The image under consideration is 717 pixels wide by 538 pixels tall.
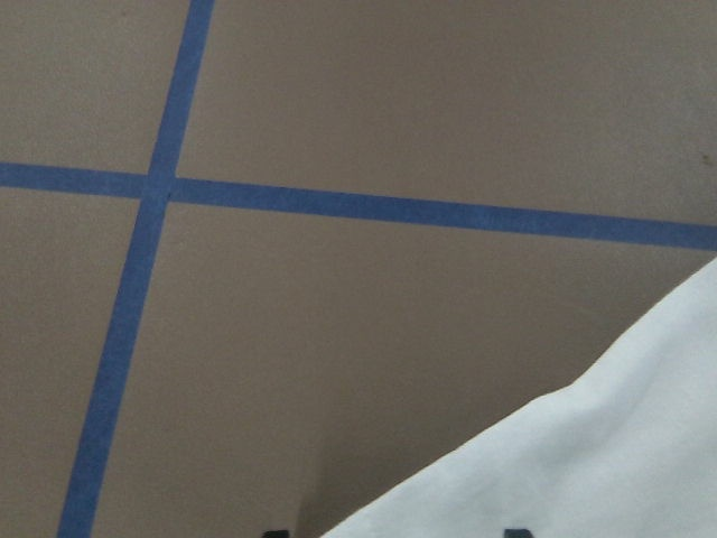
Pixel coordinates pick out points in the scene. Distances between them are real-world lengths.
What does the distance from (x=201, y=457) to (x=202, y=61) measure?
15.3 centimetres

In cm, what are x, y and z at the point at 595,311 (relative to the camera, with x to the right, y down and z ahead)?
(8.2, 1.3, 18.0)

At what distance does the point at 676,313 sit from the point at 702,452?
0.144ft

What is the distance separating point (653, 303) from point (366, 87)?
133 millimetres

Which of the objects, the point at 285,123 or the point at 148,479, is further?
the point at 285,123

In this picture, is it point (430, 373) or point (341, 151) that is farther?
point (341, 151)

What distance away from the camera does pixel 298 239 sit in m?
0.19

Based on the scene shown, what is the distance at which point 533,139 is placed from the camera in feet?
0.66

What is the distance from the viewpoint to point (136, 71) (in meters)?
0.21

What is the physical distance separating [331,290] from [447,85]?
0.318 ft

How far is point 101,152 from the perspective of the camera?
198 millimetres

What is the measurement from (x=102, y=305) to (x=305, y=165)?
0.286 feet

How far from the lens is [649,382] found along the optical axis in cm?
16.6

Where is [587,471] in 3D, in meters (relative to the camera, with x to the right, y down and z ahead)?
(0.070, 0.061, 0.159)

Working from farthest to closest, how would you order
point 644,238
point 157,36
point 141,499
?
point 157,36, point 644,238, point 141,499

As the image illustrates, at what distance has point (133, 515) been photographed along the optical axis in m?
0.16

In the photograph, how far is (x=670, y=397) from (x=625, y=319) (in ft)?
0.09

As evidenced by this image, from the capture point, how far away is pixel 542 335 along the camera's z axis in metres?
0.18

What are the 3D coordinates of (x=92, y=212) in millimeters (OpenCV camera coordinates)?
(-97, -22, 190)

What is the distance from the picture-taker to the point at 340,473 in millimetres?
163

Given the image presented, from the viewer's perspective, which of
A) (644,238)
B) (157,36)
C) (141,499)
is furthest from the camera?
(157,36)

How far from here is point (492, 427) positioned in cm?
16.4

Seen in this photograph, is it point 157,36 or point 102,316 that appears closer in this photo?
point 102,316
